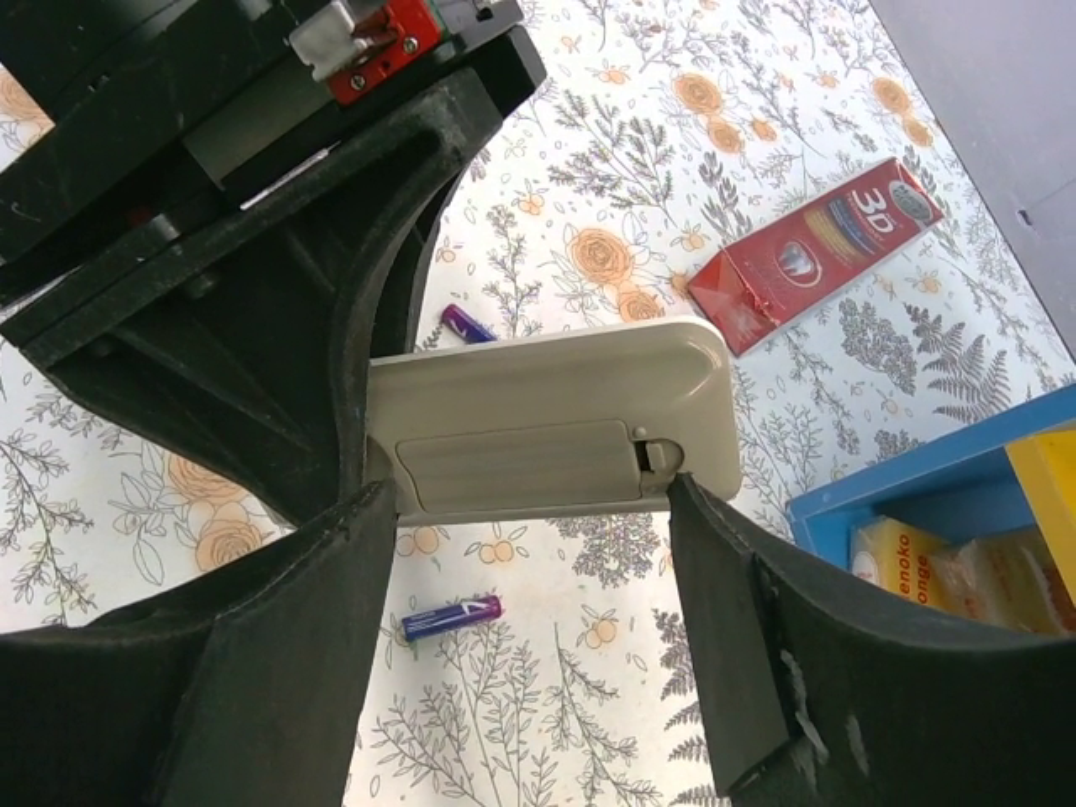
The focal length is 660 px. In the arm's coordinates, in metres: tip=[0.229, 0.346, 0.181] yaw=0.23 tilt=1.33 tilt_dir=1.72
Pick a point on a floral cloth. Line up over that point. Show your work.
Floral cloth: at (685, 121)
Where the gripper would land: (524, 503)
Offset right in the picture ≈ 0.155 m
Offset up in the picture ≈ 0.336 m
Picture right, in the arm's axes = (cos(yaw), sin(yaw)) = (cos(0.23), sin(0.23)) = (0.974, 0.228)
Picture up, in the arm's axes = (-sin(yaw), cos(yaw)) = (-0.228, 0.974)
Move = offset right × picture right + offset up × picture up = 0.155 × (0.974, 0.228) + 0.336 × (-0.228, 0.974) = (0.074, 0.363) m
Target = tip + move = (0.229, 0.346) + (0.074, 0.363) = (0.303, 0.709) m
Length of the move = √(0.074² + 0.363²) = 0.370 m
Lined up to begin with (within 0.02 m)? 0.370 ≥ 0.02, so no
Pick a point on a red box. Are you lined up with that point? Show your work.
Red box: at (794, 261)
Where the gripper would land: (524, 503)
Offset right in the picture ≈ 0.193 m
Offset up in the picture ≈ 0.198 m
Picture right, in the arm's axes = (cos(yaw), sin(yaw)) = (cos(0.23), sin(0.23)) = (0.974, 0.228)
Picture up, in the arm's axes = (-sin(yaw), cos(yaw)) = (-0.228, 0.974)
Move = offset right × picture right + offset up × picture up = 0.193 × (0.974, 0.228) + 0.198 × (-0.228, 0.974) = (0.143, 0.237) m
Target = tip + move = (0.229, 0.346) + (0.143, 0.237) = (0.372, 0.583) m
Length of the move = √(0.143² + 0.237²) = 0.277 m
Lined up (within 0.02 m)? 0.277 ≥ 0.02, so no
